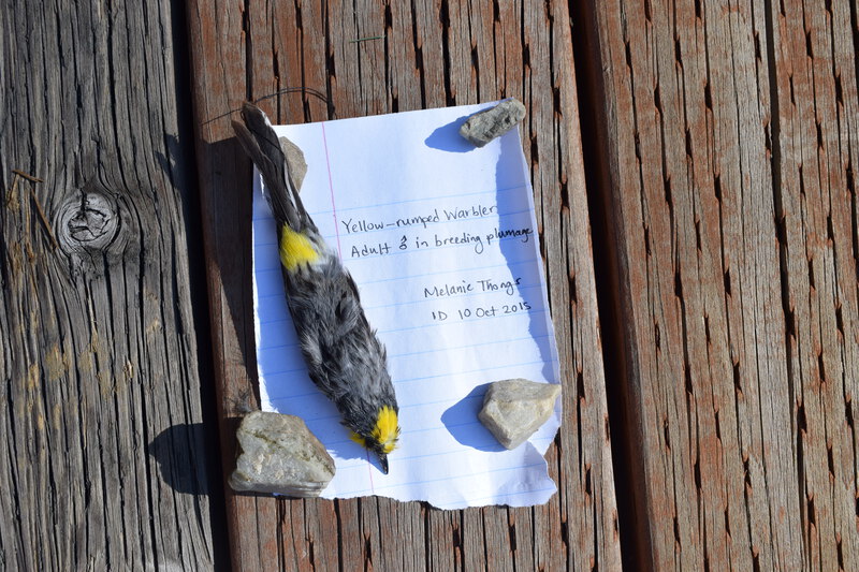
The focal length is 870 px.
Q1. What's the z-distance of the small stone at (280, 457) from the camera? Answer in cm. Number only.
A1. 29.2

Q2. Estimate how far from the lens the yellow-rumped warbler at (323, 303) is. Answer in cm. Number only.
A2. 30.0

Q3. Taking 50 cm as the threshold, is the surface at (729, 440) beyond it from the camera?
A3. No.

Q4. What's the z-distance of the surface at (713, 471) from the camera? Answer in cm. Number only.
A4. 31.2

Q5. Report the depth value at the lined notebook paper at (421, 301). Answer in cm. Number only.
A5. 31.0

